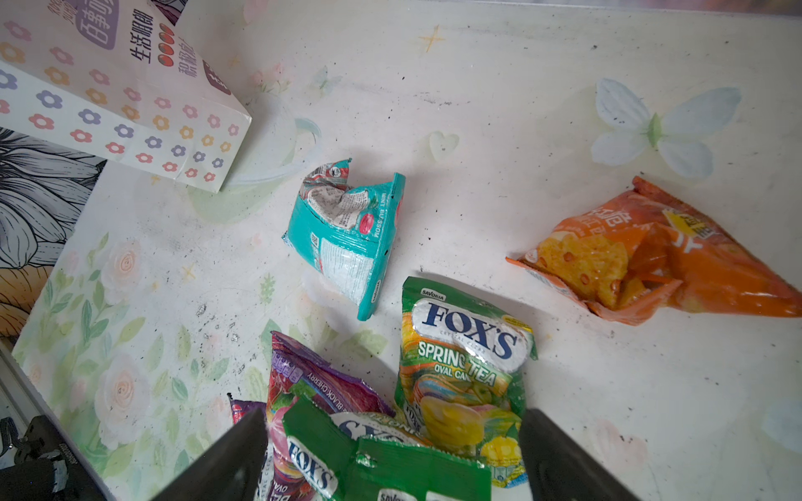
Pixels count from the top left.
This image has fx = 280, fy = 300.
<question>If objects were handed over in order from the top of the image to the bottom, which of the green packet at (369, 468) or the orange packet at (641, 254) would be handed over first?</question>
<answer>The orange packet.</answer>
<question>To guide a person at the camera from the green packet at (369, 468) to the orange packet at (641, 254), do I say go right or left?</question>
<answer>Right.</answer>
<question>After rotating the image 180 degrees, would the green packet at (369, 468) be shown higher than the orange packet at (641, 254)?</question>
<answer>Yes.</answer>
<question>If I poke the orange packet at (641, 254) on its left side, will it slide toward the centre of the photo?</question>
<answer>No.</answer>
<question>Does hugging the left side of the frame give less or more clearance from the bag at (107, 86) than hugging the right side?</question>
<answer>Less.</answer>
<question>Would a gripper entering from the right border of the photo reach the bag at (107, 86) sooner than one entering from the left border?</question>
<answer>No.</answer>
